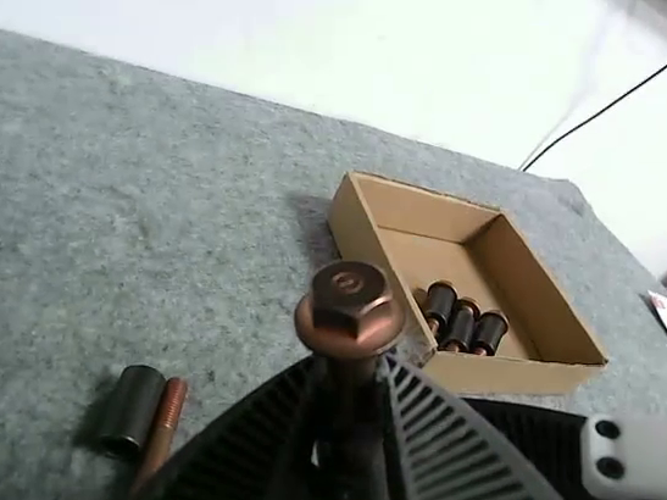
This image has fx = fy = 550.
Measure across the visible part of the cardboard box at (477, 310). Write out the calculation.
Real size: about 17.8 cm
Opposite edges: (383, 178), (537, 393)
Size in the image = sqrt((537 - 383)^2 + (393 - 178)^2) = 264 px
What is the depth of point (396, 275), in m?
0.31
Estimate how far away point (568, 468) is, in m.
0.12
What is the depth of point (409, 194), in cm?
40.3
